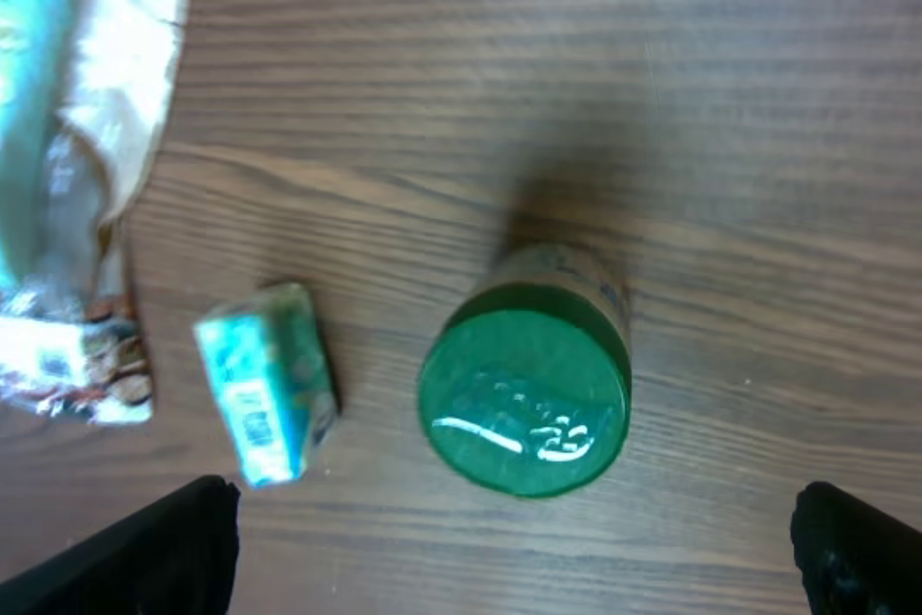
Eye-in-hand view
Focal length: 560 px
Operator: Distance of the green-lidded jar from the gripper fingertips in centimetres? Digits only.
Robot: 6.7
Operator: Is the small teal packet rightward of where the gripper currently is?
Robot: nope
